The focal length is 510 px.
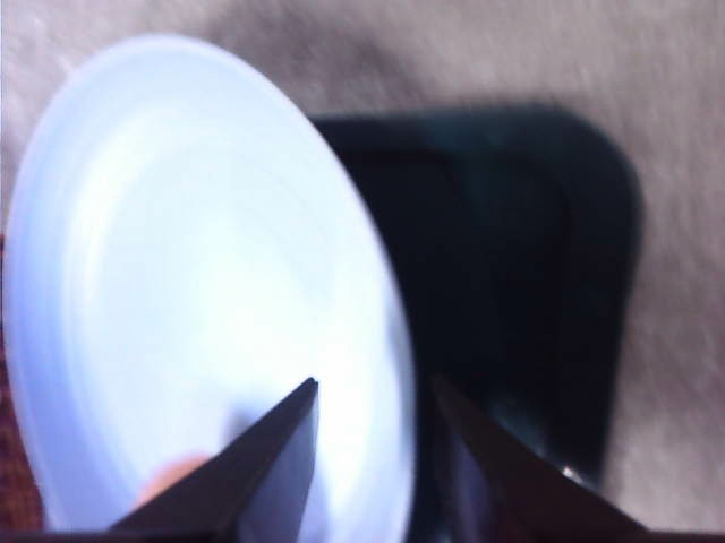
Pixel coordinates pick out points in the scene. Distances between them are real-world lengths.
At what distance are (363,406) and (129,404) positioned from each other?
12.1 cm

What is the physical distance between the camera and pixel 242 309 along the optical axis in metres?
0.171

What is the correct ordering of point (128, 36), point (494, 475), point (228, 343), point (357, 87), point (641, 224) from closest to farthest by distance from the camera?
point (494, 475) < point (641, 224) < point (357, 87) < point (228, 343) < point (128, 36)

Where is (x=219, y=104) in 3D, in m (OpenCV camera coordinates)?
(-0.046, -0.050, 0.156)

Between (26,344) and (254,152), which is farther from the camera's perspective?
(26,344)

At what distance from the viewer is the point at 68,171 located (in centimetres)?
19.8

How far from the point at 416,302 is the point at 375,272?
15 mm

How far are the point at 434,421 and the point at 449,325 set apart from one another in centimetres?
3.1

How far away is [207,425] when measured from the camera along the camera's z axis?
0.611ft

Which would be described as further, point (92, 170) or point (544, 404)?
point (92, 170)

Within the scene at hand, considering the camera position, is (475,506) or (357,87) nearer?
(475,506)

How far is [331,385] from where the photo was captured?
149 millimetres

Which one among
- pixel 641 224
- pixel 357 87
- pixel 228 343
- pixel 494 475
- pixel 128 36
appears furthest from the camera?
pixel 128 36

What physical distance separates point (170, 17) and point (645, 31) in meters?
0.169

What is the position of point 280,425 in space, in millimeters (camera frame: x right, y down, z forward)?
(-17, 29, 96)

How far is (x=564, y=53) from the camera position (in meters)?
0.117

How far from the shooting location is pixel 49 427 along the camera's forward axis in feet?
0.705

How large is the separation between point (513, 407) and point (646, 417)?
0.094ft

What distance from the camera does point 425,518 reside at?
0.143 meters

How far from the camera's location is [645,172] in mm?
109

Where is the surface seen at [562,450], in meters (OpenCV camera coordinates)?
(0.044, 0.042, 0.119)

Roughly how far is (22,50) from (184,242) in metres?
0.187

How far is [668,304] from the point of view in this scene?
0.357 ft
